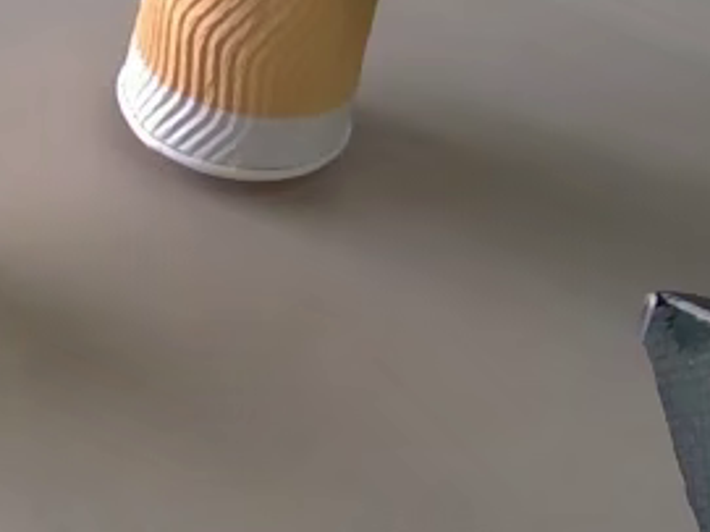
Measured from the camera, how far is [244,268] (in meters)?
0.267

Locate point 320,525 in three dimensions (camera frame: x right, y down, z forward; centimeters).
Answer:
(-0.7, 5.3, 21.0)

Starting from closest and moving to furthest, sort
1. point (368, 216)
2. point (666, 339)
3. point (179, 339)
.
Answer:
point (666, 339) → point (179, 339) → point (368, 216)

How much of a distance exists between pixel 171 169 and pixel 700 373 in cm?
21.9

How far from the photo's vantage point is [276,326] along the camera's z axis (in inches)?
9.93

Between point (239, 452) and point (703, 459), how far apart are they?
0.451ft

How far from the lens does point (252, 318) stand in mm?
253

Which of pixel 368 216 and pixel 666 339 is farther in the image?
pixel 368 216

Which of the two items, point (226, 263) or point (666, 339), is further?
point (226, 263)

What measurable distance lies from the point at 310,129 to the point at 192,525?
12.8 centimetres

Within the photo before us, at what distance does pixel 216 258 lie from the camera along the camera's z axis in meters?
0.267

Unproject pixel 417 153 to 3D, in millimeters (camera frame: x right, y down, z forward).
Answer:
(18, -35, 329)

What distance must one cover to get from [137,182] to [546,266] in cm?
11.6

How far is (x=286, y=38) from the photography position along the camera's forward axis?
0.267 metres

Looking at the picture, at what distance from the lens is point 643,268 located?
308 mm

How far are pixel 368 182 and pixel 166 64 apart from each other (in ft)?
0.231

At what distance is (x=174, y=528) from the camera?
0.200 metres

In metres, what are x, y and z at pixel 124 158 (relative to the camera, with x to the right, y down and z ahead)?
(-0.066, -0.031, 0.292)

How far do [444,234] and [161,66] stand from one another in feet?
0.301

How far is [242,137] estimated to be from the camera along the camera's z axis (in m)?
0.282

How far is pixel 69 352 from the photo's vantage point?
0.749 ft

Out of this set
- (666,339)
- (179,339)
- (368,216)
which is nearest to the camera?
(666,339)
